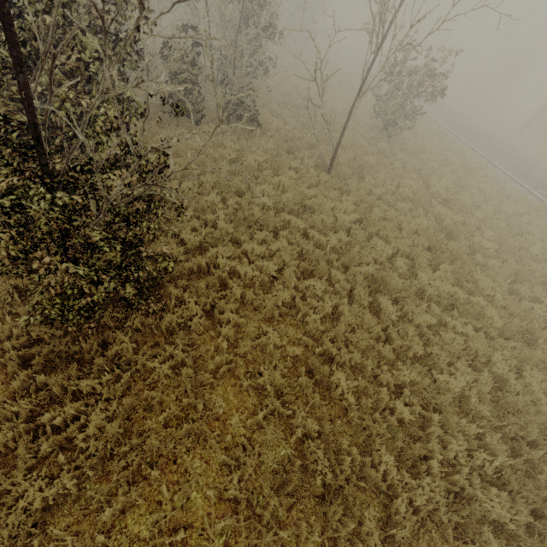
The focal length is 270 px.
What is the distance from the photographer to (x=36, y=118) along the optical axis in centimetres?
271

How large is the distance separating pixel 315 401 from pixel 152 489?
2835mm

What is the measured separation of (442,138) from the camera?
2003cm

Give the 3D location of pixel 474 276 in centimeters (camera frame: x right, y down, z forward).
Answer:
(623, 9, 847)

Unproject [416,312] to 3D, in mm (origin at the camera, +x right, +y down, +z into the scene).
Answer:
(3625, 985, 6926)

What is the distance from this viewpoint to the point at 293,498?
397cm

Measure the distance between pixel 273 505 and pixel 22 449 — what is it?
3444mm

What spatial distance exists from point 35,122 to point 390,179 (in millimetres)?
13136

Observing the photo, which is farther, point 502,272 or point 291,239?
point 502,272

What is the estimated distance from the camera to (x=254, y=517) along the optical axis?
3.84 m

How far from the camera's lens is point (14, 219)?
2.71m

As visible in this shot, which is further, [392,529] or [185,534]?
[392,529]

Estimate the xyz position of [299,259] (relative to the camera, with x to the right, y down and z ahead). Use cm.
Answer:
(75, -40, 785)

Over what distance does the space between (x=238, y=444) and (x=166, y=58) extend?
12.4 m

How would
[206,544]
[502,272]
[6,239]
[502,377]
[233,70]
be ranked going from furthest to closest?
[233,70]
[502,272]
[502,377]
[206,544]
[6,239]

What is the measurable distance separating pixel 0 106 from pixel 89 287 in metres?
3.93

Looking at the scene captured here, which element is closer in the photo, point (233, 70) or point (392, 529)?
point (392, 529)

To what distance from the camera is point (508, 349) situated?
22.3 feet

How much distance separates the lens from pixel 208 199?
26.1ft

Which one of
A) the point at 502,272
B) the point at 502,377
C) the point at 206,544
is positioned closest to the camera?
the point at 206,544

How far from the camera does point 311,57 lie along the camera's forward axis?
109 feet

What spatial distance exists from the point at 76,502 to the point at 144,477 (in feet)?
2.66

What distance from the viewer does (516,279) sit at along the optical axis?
9.18 metres
